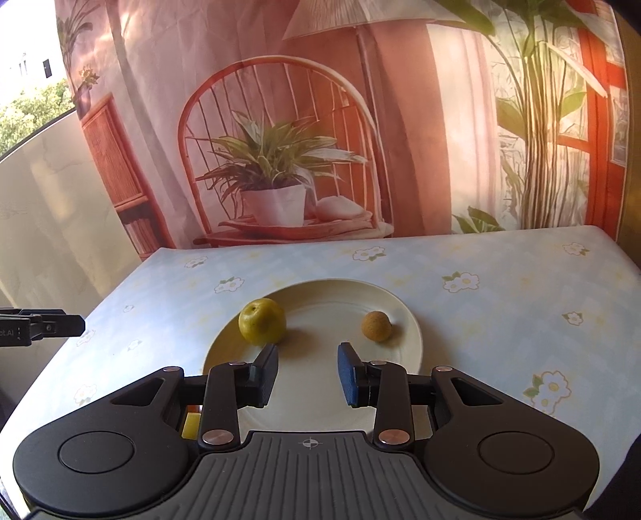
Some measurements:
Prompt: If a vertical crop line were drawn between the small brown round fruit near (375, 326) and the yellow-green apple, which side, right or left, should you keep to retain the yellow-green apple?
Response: left

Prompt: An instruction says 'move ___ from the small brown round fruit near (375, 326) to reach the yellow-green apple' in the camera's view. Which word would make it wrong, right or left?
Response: right

